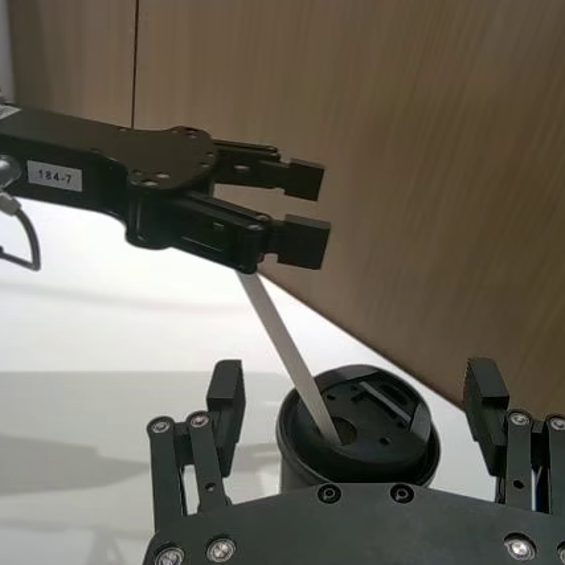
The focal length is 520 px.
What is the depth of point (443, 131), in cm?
41.2
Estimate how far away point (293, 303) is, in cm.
55.8
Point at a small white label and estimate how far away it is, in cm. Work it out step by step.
Location: (44, 173)
Edges: (28, 171), (81, 181)
Apparent span = √((81 − 28)² + (181 − 171)²) = 54 px
Actual span ≈ 2.1 cm
Depth = focal length × actual span / apparent span = 520 × 2.1 / 54 = 20.2 cm
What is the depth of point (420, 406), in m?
0.288
